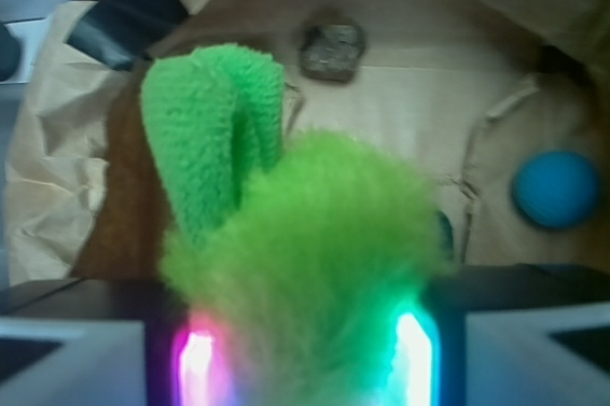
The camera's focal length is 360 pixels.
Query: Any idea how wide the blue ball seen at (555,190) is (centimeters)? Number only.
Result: 4.2
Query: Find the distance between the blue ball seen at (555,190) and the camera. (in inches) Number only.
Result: 6.8
